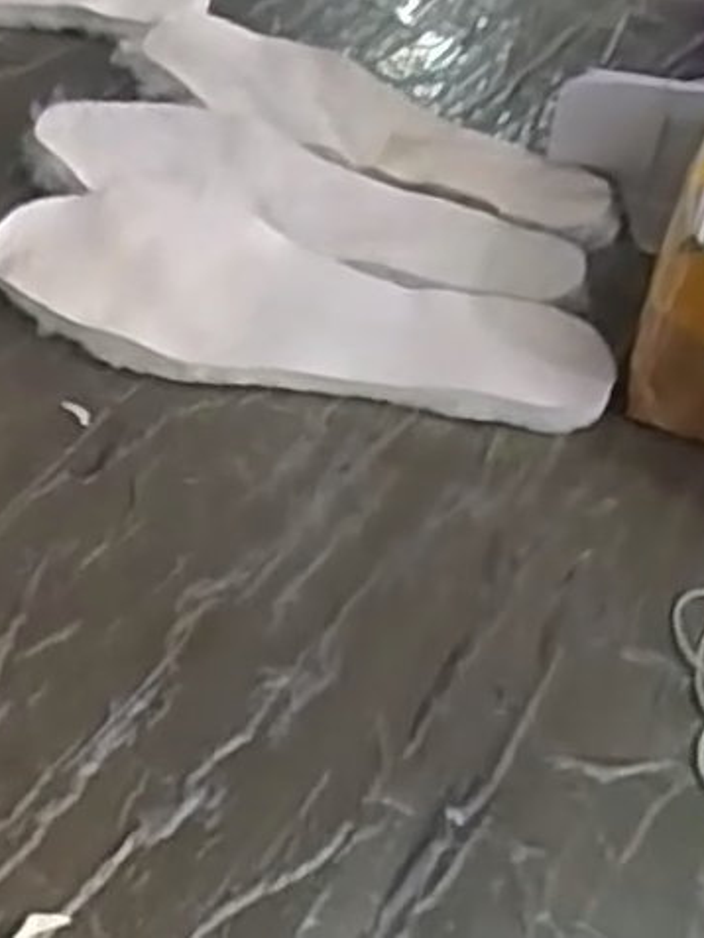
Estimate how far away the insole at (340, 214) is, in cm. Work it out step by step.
Endpoints: (33, 124), (584, 267)
True size ≈ 26.6 cm
Size in the image = √((584 - 33)² + (267 - 124)²) = 569 px
Focal length ≈ 1290 px
Depth = focal length × true size / size in the image = 1290 × 26.6 / 569 = 60.3 cm
